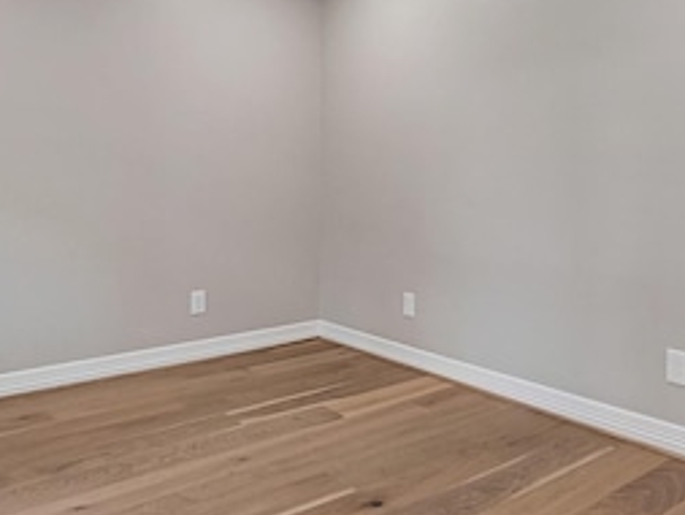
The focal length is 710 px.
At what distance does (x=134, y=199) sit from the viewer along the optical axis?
3.77 m

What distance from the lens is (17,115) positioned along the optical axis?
337cm

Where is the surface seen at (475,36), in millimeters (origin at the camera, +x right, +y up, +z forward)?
(655, 1085, 3311)

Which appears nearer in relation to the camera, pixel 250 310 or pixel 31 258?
pixel 31 258

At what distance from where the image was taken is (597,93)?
2.80m

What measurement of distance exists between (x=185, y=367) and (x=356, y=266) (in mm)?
1102

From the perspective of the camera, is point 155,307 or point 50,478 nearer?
point 50,478

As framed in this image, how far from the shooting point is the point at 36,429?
309cm

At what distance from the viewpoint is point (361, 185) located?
415 centimetres

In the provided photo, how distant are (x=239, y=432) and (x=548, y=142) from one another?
5.82ft

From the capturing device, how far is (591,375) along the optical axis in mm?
2976

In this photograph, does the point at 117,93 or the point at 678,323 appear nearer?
the point at 678,323

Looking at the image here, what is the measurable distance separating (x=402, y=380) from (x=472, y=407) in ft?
1.62

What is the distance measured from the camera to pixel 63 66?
3461 mm

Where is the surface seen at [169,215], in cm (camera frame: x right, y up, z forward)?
(-93, 25, 391)

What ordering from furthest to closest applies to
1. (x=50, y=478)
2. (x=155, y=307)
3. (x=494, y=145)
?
(x=155, y=307) > (x=494, y=145) > (x=50, y=478)

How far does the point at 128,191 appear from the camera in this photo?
3748 mm

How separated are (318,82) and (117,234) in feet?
5.02

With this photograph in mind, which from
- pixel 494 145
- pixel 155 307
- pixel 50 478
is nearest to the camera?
pixel 50 478

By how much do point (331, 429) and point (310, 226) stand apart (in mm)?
1706

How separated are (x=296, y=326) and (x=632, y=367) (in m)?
2.17

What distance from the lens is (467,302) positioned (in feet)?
11.6

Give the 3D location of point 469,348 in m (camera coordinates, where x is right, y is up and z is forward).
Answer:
(0.64, -0.43, 3.55)
